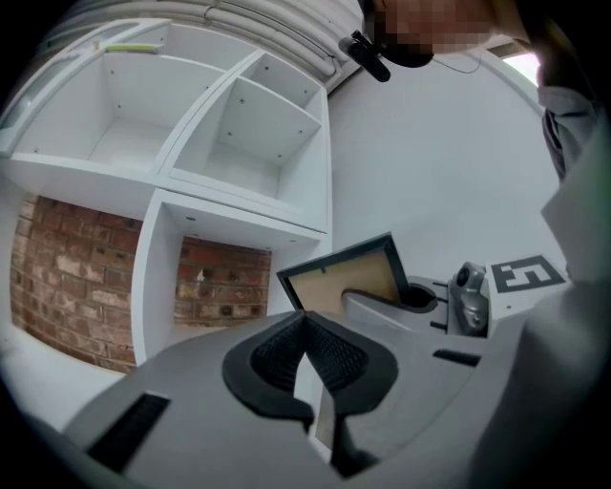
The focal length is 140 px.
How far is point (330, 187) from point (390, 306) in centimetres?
26.9

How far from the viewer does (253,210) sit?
19.3 centimetres

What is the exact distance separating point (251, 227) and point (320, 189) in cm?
17.0

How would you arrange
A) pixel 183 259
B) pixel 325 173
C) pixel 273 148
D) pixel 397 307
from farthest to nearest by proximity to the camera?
1. pixel 273 148
2. pixel 183 259
3. pixel 325 173
4. pixel 397 307

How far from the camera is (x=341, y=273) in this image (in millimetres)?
142

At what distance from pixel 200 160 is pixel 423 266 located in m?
0.671

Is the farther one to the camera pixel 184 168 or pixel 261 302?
pixel 261 302

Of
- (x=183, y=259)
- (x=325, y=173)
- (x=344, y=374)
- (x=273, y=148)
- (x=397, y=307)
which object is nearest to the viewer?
(x=344, y=374)

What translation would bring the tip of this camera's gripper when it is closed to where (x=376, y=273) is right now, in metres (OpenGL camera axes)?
(0.057, 0.025, -0.012)

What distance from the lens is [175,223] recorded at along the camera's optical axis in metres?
0.200

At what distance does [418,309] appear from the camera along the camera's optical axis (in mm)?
93

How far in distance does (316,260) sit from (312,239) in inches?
4.41

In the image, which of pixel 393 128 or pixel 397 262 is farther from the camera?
pixel 393 128

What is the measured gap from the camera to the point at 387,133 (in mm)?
524

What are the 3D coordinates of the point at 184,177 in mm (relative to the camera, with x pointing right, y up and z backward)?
(-149, 82, -139)

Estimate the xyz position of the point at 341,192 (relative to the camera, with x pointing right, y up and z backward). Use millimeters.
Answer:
(186, 258, -702)

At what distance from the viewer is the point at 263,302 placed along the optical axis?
48.4 cm

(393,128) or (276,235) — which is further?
(393,128)

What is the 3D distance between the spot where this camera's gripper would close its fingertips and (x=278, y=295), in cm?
27.6

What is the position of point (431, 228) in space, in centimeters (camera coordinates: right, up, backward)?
(39.9, 4.5, -37.0)

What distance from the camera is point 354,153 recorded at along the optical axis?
2.192 feet

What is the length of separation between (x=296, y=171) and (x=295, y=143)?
0.332 feet

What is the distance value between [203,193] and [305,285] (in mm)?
173

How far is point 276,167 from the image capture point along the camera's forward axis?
0.499 metres

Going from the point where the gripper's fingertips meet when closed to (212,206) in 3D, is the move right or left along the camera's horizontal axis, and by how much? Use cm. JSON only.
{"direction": "left", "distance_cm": 12.4}

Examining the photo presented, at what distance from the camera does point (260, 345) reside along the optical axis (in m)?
0.057

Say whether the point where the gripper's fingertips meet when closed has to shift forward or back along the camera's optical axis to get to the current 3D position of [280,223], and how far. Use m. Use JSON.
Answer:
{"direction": "forward", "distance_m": 0.108}
